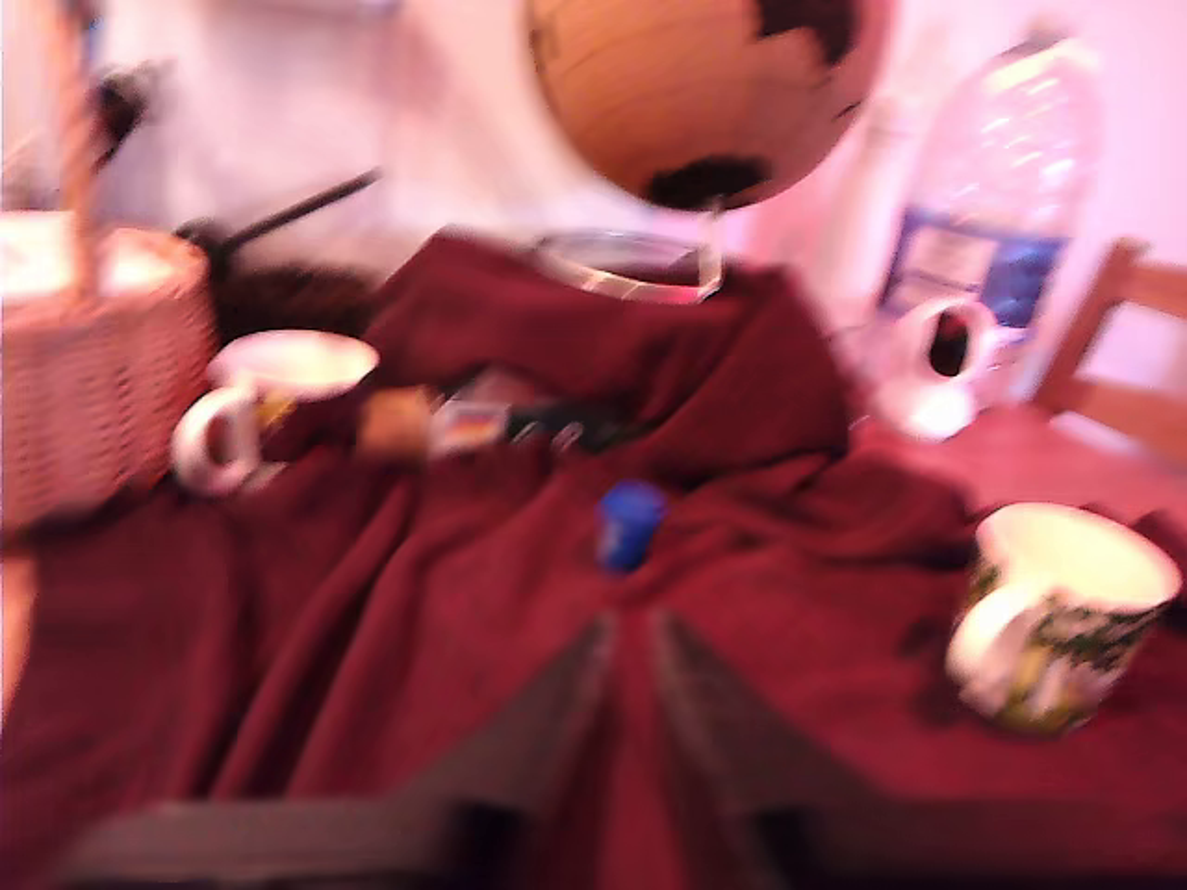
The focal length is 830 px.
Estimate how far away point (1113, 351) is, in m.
0.956
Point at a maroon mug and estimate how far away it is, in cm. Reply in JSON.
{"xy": [249, 399], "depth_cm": 44.5}
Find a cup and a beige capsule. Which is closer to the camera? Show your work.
Cup: pixel (1059, 612), depth ≈ 37.4 cm
Beige capsule: pixel (394, 423), depth ≈ 51.3 cm
Compare the depths: 37.4 < 51.3
Closer to the camera: cup
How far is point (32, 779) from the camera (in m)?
0.292
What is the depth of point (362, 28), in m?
0.590
